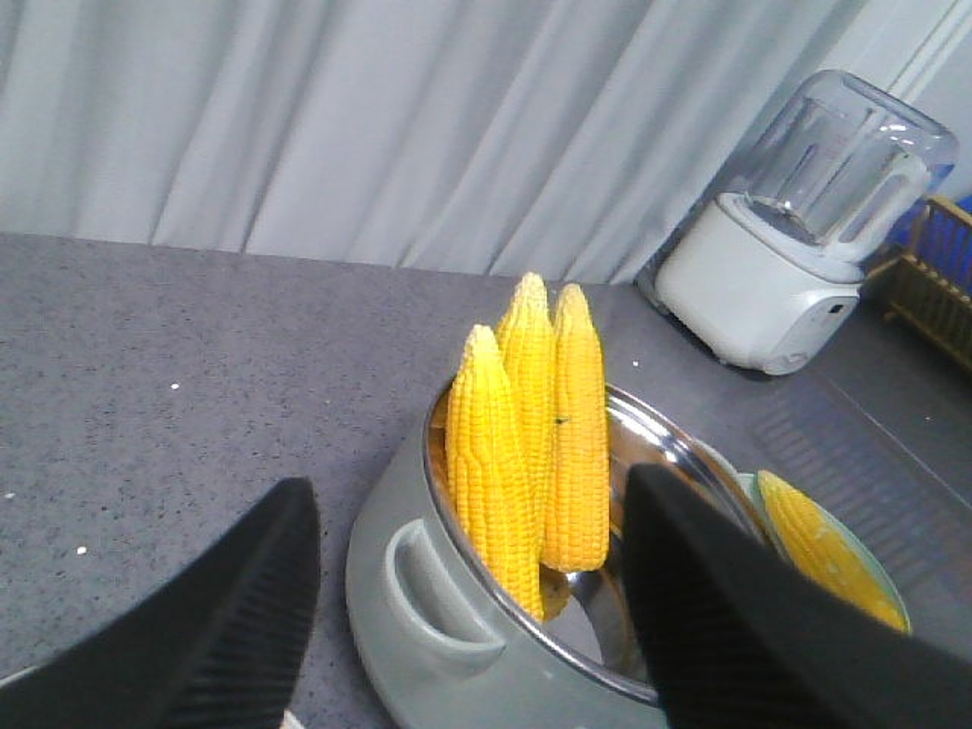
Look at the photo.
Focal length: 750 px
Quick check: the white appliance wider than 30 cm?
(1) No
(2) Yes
1
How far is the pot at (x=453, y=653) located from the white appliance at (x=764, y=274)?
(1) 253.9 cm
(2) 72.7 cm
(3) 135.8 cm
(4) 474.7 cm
2
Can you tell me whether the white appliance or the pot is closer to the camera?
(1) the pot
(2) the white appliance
1
